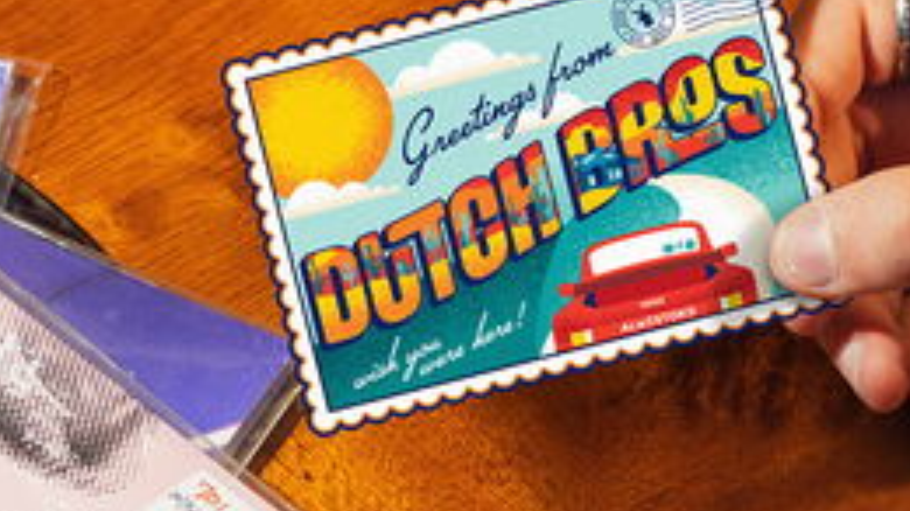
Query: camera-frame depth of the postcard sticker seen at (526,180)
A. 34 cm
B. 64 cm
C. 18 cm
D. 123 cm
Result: B. 64 cm
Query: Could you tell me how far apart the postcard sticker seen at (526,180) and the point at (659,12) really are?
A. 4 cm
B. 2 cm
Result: A. 4 cm
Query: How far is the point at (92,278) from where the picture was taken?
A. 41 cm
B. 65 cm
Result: B. 65 cm
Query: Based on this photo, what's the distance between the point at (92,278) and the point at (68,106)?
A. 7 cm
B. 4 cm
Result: B. 4 cm
